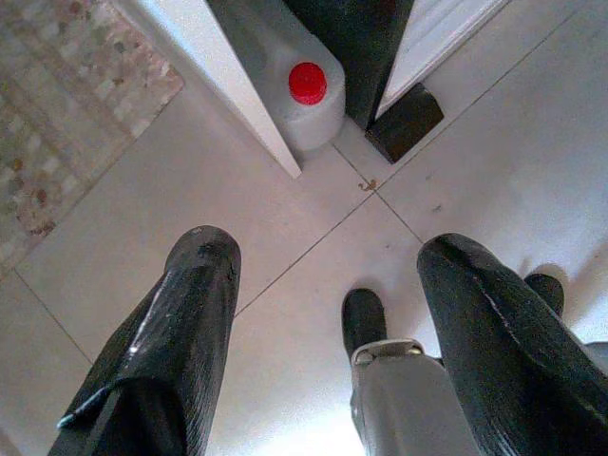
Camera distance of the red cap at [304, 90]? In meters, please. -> roughly 0.443 m
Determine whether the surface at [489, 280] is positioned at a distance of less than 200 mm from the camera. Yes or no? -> yes
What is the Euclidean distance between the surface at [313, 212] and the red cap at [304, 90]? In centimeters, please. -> roughly 25.7 cm
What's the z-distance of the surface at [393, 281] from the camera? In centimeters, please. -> roughly 64.8 cm
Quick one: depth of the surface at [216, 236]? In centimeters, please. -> roughly 8.8 cm
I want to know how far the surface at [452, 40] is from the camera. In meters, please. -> roughly 0.562 m
